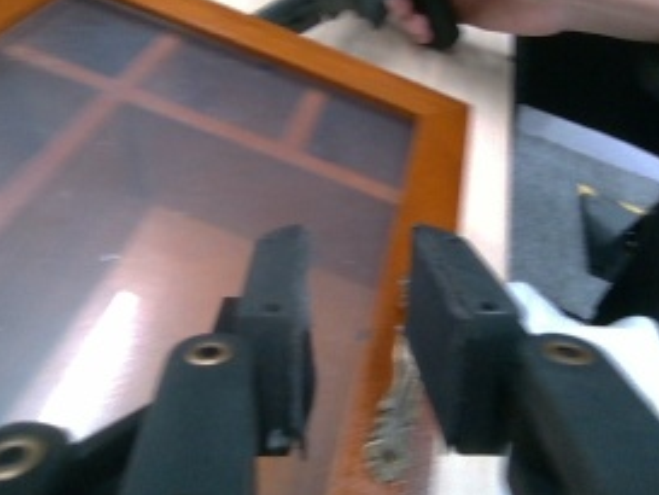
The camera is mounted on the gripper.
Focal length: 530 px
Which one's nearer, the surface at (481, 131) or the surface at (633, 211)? The surface at (481, 131).
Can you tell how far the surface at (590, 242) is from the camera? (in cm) 126 cm.
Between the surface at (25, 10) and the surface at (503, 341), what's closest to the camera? The surface at (503, 341).
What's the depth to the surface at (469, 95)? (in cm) 37 cm.
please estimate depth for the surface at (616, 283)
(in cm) 47 cm.
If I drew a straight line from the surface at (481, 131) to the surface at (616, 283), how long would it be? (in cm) 22 cm.
